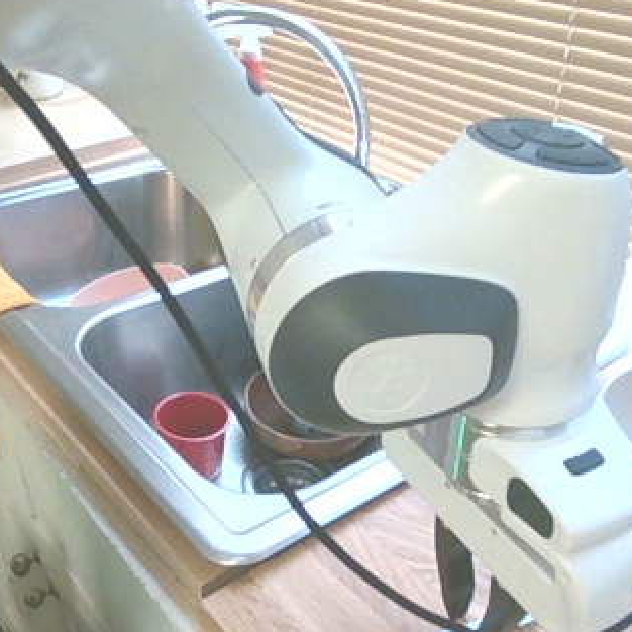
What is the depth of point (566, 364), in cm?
37.0
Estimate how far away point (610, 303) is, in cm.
35.8
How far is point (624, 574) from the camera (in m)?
0.388
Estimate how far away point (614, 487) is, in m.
0.381
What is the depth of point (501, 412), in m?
0.386
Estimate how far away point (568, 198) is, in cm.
32.3
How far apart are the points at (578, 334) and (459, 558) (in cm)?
21.8
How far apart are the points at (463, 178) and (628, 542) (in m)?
0.197
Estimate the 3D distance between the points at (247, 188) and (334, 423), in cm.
13.7
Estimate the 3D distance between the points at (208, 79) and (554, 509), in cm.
25.7
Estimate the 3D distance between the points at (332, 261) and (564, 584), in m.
0.203
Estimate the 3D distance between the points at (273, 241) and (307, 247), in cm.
3.0
